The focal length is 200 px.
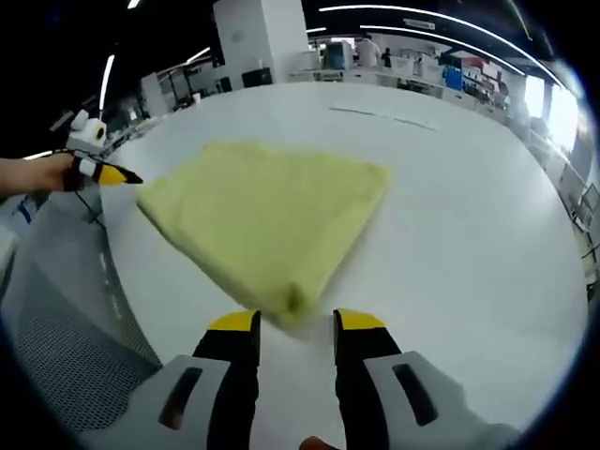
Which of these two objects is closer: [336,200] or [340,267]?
[340,267]

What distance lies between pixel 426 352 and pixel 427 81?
2.496 meters

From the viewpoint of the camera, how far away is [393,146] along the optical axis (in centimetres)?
28.7

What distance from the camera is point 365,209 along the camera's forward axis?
185 millimetres

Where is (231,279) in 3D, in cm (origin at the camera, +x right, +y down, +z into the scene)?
(-5.5, 4.6, 16.0)

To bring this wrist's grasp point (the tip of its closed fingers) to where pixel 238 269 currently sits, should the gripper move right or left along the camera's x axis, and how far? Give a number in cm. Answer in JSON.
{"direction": "left", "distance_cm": 6.1}

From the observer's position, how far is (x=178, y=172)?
0.324 m

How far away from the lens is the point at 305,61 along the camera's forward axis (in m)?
1.962

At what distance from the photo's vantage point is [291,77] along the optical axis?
8.010ft

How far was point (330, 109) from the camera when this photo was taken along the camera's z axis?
47.1 centimetres

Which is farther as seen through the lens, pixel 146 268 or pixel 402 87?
pixel 402 87

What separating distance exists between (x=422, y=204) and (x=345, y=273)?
126 mm

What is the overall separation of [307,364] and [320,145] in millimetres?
302

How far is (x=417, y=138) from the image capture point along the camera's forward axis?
30.7cm

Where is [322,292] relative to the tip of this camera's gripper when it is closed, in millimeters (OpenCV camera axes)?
(8, -6, 15)

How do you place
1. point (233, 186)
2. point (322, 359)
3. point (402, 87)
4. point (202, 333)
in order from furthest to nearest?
point (402, 87) → point (233, 186) → point (202, 333) → point (322, 359)

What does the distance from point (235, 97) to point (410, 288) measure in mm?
1179

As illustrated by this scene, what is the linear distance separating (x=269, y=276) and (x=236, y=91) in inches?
59.59

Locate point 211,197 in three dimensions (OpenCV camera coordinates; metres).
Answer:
(-0.114, -0.038, 0.249)

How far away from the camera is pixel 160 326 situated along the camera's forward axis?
133 mm

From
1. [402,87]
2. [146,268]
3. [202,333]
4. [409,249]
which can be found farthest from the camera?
[402,87]

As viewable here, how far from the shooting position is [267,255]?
172mm

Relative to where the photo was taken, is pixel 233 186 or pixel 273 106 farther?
pixel 273 106

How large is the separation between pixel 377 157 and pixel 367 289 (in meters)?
0.209

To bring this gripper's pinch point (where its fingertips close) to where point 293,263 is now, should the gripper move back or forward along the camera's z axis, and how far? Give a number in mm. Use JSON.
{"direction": "forward", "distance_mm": 34}

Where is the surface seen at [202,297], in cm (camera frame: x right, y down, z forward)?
(-8.2, 6.2, 15.1)

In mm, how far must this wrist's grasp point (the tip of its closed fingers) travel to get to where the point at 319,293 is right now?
15
